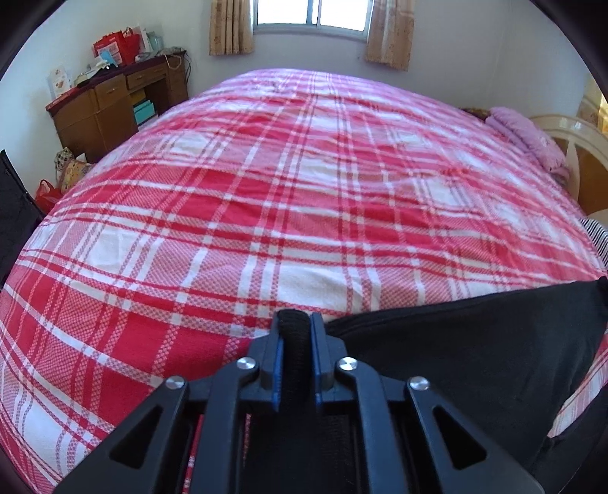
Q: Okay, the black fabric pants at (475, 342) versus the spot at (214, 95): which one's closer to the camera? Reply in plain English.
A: Between the black fabric pants at (475, 342) and the spot at (214, 95), the one that comes first in depth is the black fabric pants at (475, 342).
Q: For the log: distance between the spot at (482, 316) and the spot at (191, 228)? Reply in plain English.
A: A string stretched from the spot at (482, 316) to the spot at (191, 228) would measure 0.247 metres.
